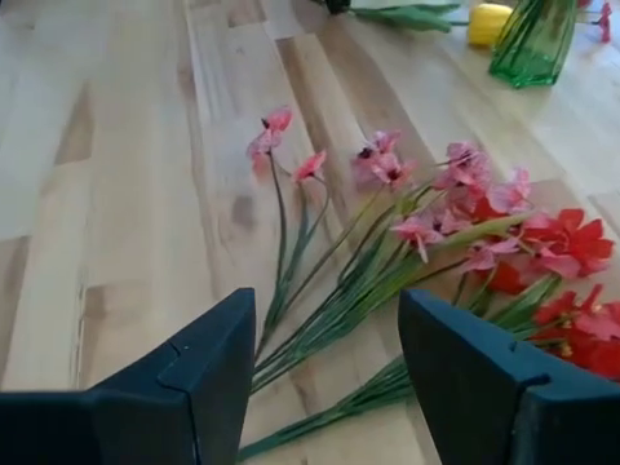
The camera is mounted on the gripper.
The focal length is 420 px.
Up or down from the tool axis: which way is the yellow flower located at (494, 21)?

up

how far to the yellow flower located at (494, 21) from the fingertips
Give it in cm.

40.0 cm

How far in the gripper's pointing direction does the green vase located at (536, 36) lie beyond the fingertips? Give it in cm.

29.5 cm

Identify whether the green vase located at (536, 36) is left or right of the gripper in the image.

right

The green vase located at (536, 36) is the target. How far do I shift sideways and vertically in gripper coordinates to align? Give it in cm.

19.5 cm to the right; 8.9 cm up

